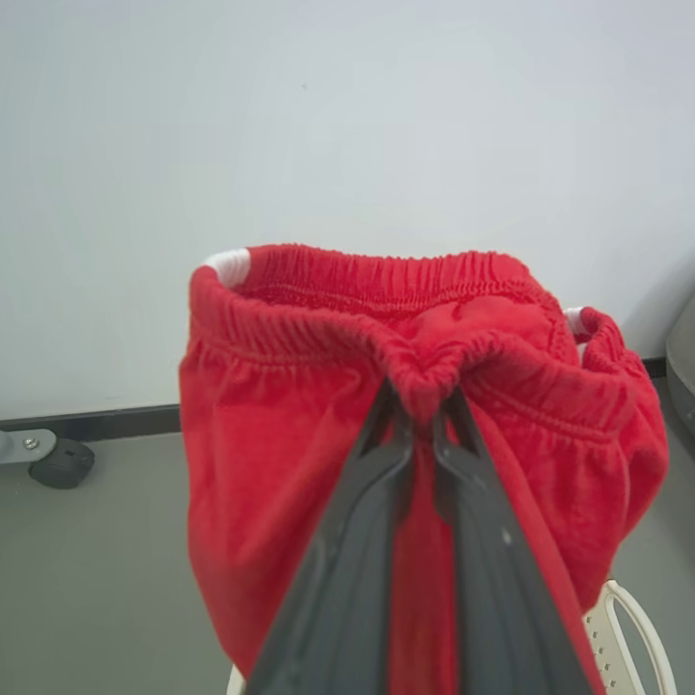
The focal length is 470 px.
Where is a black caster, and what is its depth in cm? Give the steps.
Location: (65, 466)
Opposite edges: (43, 485), (83, 445)
Size in pixels = sqrt((83 - 43)^2 + (485 - 445)^2) = 57 px
True size: about 6.4 cm
Distance from the camera = focal length * true size / size in pixels = 470 * 6.4 / 57 = 52.8 cm
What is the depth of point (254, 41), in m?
0.35
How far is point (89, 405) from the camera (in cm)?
55.5
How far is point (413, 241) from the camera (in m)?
0.51
